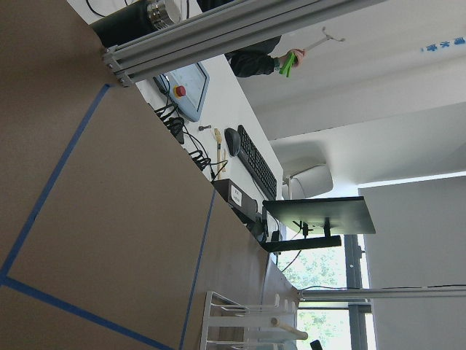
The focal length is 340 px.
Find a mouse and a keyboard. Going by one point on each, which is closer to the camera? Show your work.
Mouse: at (231, 136), depth ≈ 125.0 cm
Keyboard: at (250, 156), depth ≈ 141.5 cm
Depths: 125.0 < 141.5
Answer: mouse
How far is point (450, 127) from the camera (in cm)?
222.2
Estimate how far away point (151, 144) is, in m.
0.679
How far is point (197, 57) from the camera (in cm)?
55.0
